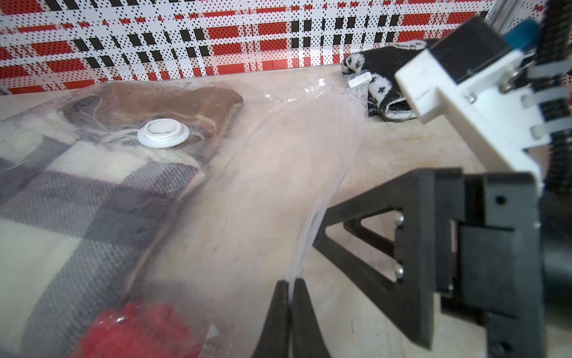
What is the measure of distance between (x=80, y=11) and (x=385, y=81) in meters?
0.602

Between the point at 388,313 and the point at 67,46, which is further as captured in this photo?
the point at 67,46

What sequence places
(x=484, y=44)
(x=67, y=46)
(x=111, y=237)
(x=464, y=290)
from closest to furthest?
(x=464, y=290), (x=484, y=44), (x=111, y=237), (x=67, y=46)

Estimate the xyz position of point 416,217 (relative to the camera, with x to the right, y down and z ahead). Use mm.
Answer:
(53, 16, 83)

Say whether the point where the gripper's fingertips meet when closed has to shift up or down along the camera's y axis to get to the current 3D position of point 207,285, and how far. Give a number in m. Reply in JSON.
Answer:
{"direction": "down", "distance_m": 0.044}

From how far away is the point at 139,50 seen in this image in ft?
1.524

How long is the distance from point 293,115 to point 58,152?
301mm

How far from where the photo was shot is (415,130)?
0.332 meters

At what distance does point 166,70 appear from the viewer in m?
0.502

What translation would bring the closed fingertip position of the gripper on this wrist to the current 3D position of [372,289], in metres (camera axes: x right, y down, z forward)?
(0.043, 0.003, 0.005)

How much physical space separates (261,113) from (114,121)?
20.9 centimetres

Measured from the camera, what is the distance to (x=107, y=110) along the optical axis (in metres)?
0.262

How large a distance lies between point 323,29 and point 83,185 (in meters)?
0.552

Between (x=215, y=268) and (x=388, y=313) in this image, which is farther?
(x=215, y=268)

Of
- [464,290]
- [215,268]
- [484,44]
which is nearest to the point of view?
[464,290]

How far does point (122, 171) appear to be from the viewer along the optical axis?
7.21 inches

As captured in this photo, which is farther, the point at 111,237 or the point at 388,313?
the point at 111,237

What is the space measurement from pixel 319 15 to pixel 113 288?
1.926ft

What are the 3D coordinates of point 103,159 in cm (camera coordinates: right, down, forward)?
(-17.6, -1.6, 19.1)

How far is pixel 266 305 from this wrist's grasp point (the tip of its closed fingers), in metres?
0.101

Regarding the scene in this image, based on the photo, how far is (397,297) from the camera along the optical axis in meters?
0.089

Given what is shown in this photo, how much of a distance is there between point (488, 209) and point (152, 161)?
24.7 centimetres

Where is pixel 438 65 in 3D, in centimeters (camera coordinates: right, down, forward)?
(8.7, -6.0, 11.5)

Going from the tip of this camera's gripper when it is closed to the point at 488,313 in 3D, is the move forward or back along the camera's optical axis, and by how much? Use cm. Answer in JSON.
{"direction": "back", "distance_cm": 2.5}

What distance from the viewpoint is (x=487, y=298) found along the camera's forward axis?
0.230ft

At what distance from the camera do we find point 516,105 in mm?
99

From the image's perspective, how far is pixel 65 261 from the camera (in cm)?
14.3
